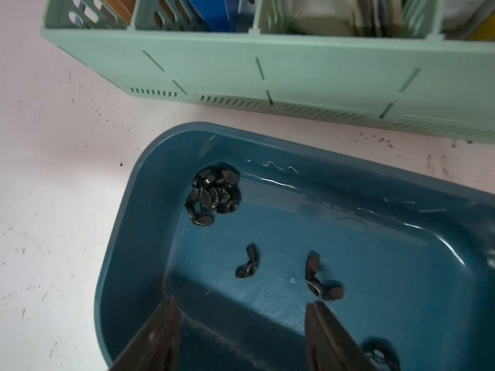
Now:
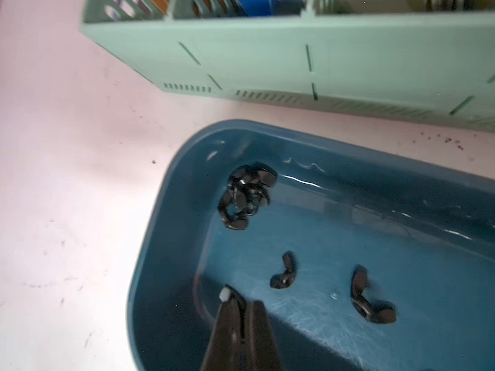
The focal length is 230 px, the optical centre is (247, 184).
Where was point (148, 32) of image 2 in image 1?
[112, 40]
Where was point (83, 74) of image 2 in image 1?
[44, 76]
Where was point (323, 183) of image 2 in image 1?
[281, 179]
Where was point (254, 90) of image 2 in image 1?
[217, 96]
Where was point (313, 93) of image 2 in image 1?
[269, 99]
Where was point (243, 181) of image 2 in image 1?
[208, 181]
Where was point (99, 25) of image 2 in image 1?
[62, 31]
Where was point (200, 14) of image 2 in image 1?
[163, 24]
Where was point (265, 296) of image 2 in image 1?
[232, 286]
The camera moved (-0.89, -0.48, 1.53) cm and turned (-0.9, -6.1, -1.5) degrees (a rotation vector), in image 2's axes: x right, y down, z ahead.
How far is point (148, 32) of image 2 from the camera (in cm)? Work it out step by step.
Same point in image 1: (112, 40)
Lens distortion: small, but non-square pixels can throw off triangulation
Depth by eye ~ 14.7 cm
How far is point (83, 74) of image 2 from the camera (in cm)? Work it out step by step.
Same point in image 1: (44, 76)
Lens distortion: small, but non-square pixels can throw off triangulation
Depth by eye ~ 29.6 cm
